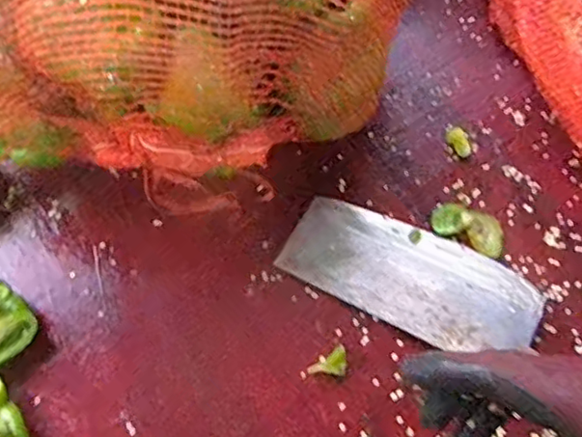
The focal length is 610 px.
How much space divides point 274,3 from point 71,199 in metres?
0.266

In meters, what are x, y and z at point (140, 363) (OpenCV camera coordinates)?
(-0.118, 0.113, 0.474)

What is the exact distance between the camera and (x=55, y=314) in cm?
48.8

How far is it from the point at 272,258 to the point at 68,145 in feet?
0.604

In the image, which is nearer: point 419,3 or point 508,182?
point 508,182

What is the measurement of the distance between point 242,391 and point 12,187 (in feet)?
0.915

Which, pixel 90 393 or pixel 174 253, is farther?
pixel 174 253

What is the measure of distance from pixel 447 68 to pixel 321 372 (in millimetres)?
318

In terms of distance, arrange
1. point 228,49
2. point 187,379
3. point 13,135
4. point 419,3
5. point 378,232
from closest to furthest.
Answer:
point 228,49 → point 13,135 → point 187,379 → point 378,232 → point 419,3

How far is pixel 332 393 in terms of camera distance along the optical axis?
1.521ft

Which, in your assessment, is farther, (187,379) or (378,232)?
(378,232)

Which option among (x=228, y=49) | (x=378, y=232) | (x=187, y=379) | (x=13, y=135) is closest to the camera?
(x=228, y=49)

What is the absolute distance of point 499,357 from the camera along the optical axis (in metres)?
0.461

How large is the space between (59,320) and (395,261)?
27.8 centimetres

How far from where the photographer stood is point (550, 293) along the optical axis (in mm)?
496

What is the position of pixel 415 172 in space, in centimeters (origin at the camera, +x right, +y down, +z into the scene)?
(11.1, -4.1, 54.4)

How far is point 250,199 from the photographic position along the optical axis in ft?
1.742

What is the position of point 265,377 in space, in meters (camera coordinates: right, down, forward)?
(-0.019, 0.123, 0.470)

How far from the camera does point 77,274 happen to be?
505 mm

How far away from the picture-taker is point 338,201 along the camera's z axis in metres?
0.532

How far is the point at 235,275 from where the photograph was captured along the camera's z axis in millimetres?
505

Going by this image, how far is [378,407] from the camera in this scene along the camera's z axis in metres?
0.460

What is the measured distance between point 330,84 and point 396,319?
0.619ft
